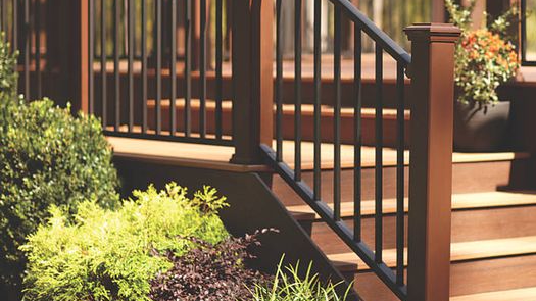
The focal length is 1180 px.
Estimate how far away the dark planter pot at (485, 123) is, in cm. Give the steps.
Endpoints: (454, 126), (509, 126)
Real span ~ 29.8 cm
Apparent span = 509 - 454 = 55 px
Distance = focal length * real span / apparent span = 1180 * 29.8 / 55 = 639.3 cm
